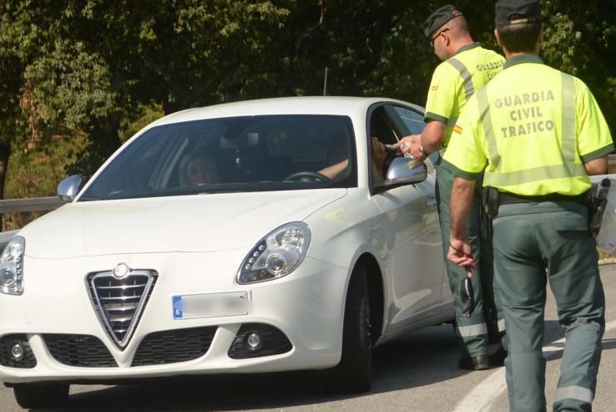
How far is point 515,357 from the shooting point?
10.7 meters

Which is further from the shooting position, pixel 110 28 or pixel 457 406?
pixel 110 28

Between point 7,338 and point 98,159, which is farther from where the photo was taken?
point 98,159

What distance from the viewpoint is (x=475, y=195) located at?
1542cm

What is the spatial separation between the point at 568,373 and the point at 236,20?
4514 centimetres

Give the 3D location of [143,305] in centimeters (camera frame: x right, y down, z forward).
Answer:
(-76, 46, 1331)

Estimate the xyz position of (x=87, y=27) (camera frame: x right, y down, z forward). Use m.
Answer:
(-4.38, -3.53, 57.29)

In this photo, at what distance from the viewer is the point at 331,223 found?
14.2 m

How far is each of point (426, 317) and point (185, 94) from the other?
43747 mm

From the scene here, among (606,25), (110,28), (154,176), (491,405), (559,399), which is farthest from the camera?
(606,25)

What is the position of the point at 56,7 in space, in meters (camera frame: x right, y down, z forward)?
(-5.00, -3.95, 57.36)

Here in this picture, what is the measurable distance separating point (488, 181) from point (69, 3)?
149 ft

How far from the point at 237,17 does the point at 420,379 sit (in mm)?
40673

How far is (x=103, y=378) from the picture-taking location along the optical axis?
44.6 feet

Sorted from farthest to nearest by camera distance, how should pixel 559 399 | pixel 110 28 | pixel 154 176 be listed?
pixel 110 28 → pixel 154 176 → pixel 559 399

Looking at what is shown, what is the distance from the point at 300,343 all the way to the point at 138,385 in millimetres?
2580

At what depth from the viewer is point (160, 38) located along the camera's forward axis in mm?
57894

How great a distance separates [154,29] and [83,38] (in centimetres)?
149

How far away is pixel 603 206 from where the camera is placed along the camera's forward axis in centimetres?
1075

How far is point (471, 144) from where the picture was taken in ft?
35.8

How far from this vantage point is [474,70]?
49.4ft

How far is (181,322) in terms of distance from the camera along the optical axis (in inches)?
522

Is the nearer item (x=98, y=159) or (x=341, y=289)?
(x=341, y=289)
